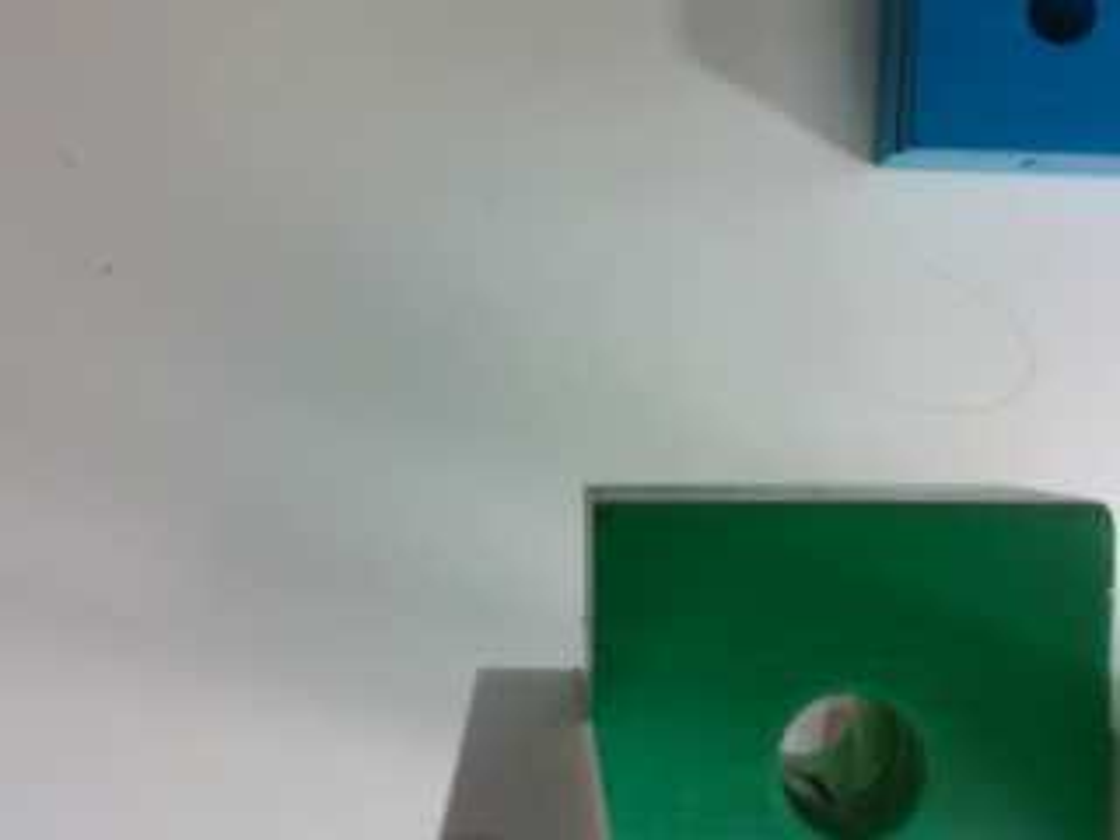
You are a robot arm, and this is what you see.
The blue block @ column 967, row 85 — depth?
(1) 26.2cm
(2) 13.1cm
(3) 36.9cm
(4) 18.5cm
1
